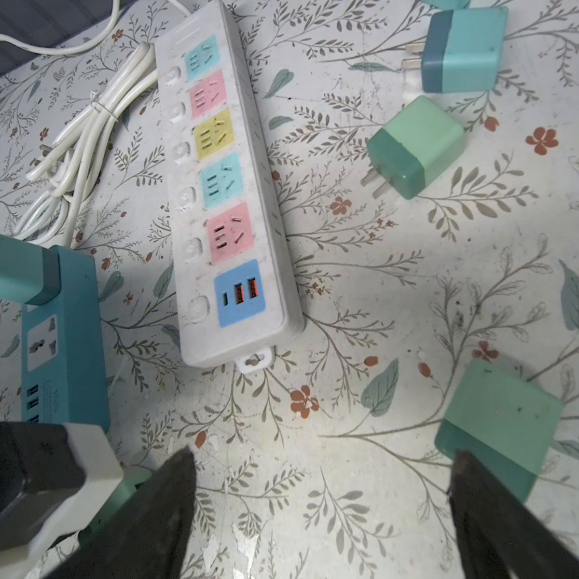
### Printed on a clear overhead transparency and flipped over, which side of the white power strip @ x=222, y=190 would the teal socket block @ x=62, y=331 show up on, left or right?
right

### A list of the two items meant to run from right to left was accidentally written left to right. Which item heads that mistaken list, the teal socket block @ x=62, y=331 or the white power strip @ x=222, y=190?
the teal socket block

